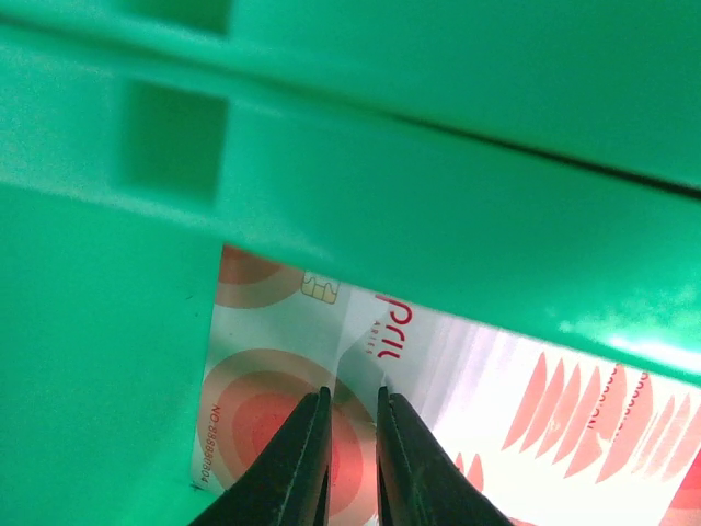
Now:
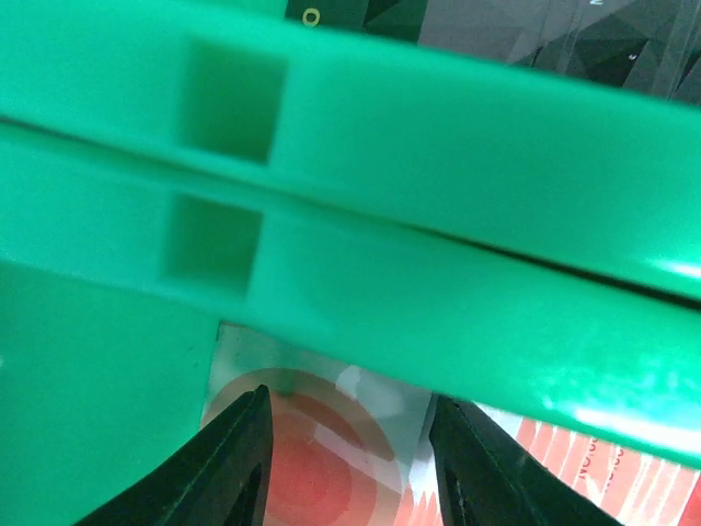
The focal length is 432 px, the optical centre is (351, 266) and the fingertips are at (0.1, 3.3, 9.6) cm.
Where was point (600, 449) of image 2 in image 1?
[610, 399]
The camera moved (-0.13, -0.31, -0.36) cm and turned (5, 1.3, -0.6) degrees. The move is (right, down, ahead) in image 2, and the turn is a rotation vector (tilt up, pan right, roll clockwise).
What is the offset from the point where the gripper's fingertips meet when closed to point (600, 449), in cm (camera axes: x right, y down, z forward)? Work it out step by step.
In image 1: (610, 399)
Lens distortion: small
With the camera's turn undone = (610, 399) rotated by (-5, -1.3, 0.6) degrees = (603, 442)
Parallax in y = 442 - 449 = -7 px, too small to triangulate
Estimated depth: about 9.4 cm
Right of the camera = (x - centre x) * depth / focal length = (600 - 351) * 9.4 / 432 = 5.4 cm
Down from the camera = (y - centre y) * depth / focal length = (449 - 266) * 9.4 / 432 = 4.0 cm
From the fingertips = (right, down, depth) - fingertips = (5.4, 4.0, 9.4) - (0.1, 3.3, 9.6) = (5.3, 0.7, -0.2) cm
If I closed now, would that point be between the fingertips? no
